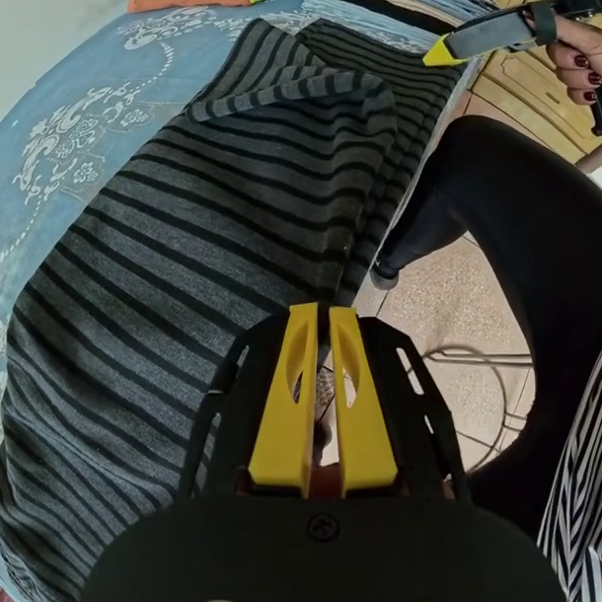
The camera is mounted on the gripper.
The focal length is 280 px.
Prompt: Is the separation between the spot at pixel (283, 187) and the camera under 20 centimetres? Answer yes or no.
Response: No

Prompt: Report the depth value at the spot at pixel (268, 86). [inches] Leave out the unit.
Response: 12.3

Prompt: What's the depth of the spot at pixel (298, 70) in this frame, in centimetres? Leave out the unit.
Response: 30.6

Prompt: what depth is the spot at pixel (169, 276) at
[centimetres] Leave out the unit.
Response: 25.1

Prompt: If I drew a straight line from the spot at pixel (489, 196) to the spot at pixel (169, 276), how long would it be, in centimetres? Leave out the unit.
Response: 37.1

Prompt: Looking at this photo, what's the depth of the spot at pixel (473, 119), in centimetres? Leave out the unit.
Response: 29.7

